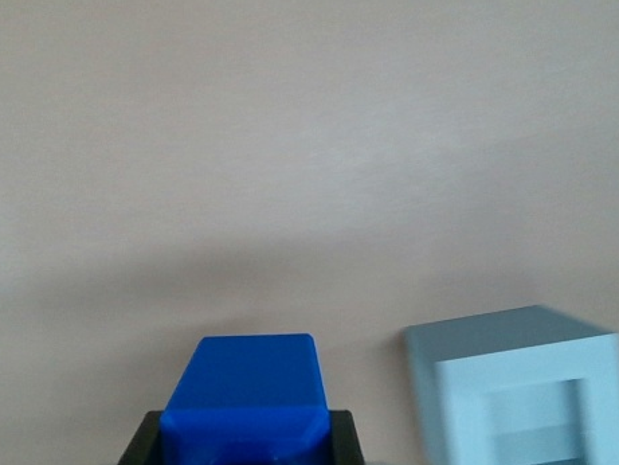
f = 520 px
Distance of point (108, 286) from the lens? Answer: The camera is 33.2 cm from point (108, 286).
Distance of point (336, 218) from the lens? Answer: The camera is 33.6 cm from point (336, 218).
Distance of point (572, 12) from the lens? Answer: The camera is 33.6 cm from point (572, 12).
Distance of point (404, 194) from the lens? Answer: The camera is 33.7 cm from point (404, 194).
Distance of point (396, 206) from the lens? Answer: The camera is 33.8 cm from point (396, 206).
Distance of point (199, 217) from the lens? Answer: The camera is 33.2 cm from point (199, 217).
